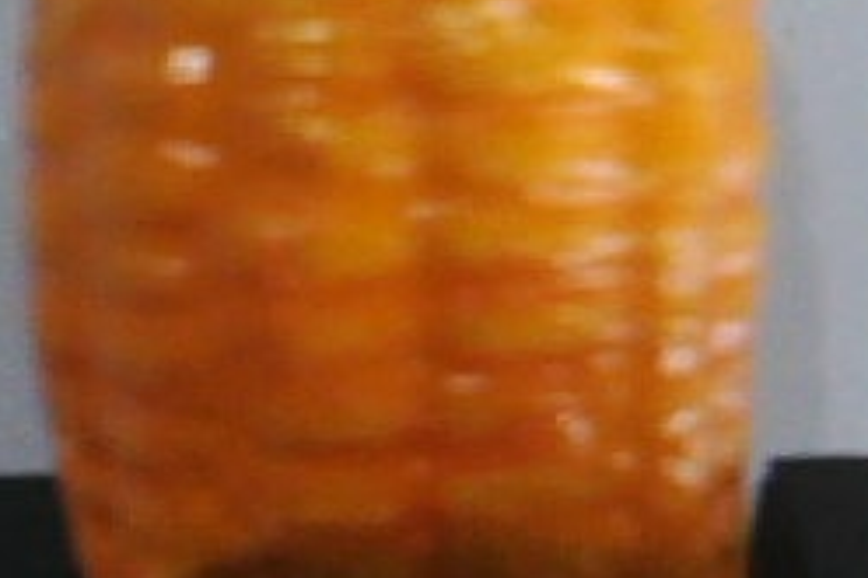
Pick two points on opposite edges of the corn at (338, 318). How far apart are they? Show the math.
Actual size ≈ 3.8 cm
Endpoints: (36, 318), (750, 318)
Apparent size = 750 - 36 = 714 px
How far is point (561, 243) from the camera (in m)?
0.084
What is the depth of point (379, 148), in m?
0.082
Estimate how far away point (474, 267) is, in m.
0.083
